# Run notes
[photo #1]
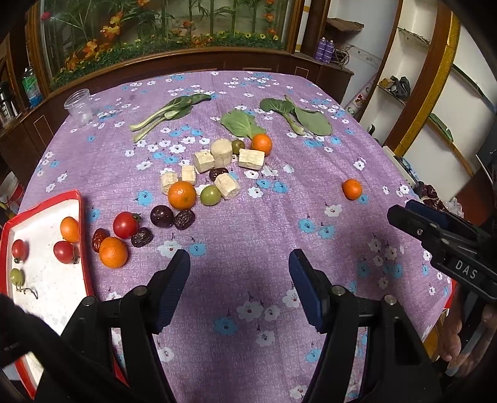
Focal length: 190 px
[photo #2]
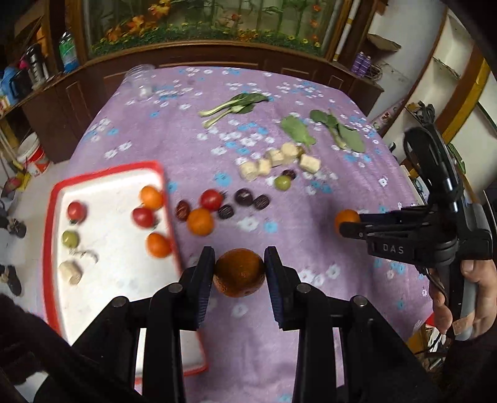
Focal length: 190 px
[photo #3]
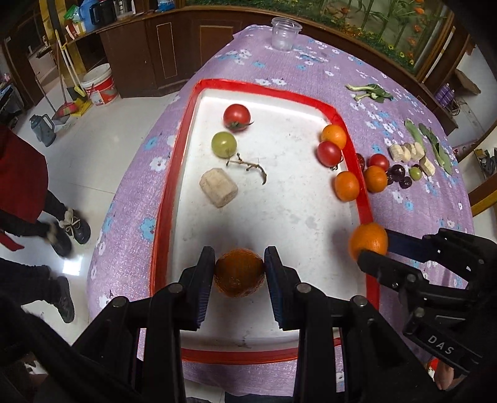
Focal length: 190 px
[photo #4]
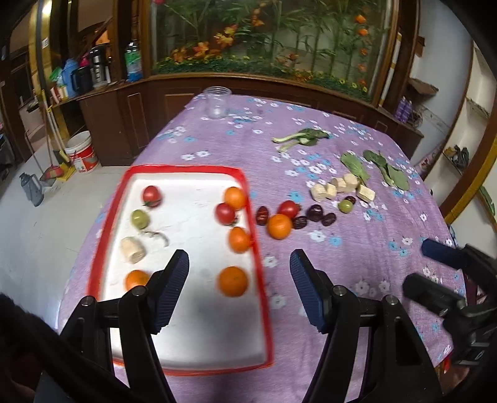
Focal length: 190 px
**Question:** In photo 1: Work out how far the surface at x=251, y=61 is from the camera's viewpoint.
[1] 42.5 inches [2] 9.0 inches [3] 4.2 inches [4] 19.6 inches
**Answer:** 1

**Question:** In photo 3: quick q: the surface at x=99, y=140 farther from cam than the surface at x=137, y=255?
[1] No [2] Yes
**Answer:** 2

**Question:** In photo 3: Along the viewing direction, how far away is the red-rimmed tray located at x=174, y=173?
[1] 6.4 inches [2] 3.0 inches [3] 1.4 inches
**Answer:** 1

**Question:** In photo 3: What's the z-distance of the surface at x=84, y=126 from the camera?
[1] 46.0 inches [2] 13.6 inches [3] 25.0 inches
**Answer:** 1

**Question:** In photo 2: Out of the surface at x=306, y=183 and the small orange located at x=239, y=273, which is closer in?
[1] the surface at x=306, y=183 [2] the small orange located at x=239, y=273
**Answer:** 2

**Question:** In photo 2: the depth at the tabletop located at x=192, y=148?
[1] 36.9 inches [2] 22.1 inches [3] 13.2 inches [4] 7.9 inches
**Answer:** 3

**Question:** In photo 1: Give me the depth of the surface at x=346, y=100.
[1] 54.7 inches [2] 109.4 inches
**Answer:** 1

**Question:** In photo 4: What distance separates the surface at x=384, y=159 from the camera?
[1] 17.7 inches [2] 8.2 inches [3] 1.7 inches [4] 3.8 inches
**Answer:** 1

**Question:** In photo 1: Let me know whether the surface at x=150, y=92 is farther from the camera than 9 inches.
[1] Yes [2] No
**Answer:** 1

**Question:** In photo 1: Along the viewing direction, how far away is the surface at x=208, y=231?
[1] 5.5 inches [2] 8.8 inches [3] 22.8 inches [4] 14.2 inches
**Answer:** 2

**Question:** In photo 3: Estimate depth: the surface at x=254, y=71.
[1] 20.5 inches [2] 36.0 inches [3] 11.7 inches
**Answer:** 3

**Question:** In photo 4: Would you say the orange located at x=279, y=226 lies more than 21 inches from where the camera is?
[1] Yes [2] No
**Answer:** 2

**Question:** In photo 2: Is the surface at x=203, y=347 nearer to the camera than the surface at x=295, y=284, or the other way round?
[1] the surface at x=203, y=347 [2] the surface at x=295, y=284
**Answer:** 2

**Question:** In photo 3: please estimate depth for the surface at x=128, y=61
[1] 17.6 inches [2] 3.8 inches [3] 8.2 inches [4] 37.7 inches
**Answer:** 4

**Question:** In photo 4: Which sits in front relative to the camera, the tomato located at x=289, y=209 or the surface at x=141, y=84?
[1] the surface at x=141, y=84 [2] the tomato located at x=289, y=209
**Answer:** 2

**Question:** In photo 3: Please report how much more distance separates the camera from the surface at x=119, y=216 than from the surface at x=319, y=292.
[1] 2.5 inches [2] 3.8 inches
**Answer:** 2

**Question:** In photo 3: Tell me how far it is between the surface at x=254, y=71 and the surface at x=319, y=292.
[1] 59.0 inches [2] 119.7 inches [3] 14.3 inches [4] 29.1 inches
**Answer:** 3

